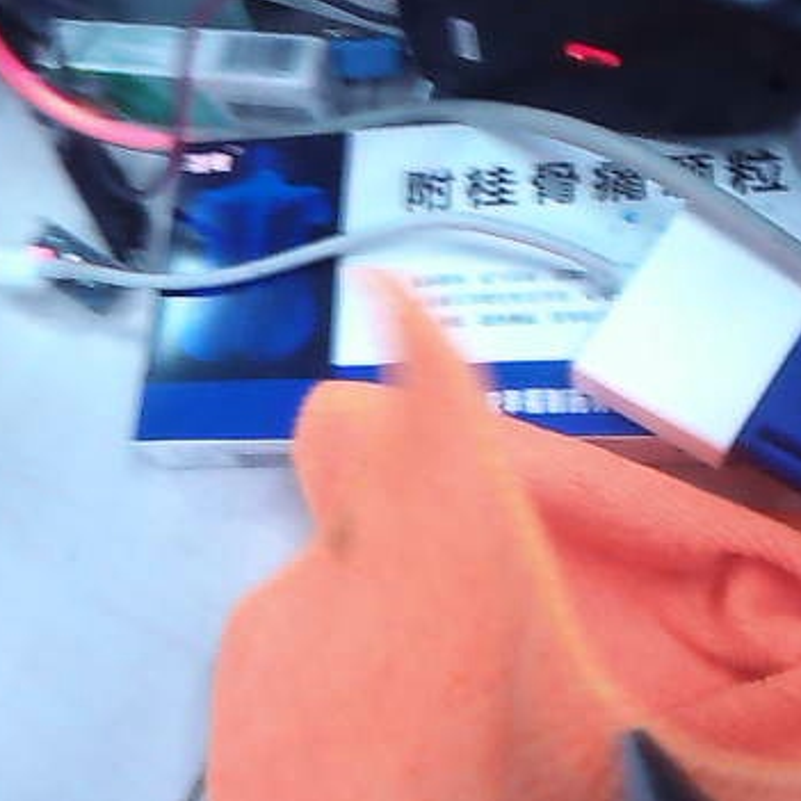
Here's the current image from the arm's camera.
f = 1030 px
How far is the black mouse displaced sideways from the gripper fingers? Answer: right by 63 mm
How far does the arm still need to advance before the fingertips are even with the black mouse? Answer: 191 mm
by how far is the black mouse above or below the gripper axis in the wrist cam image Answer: up by 20 mm
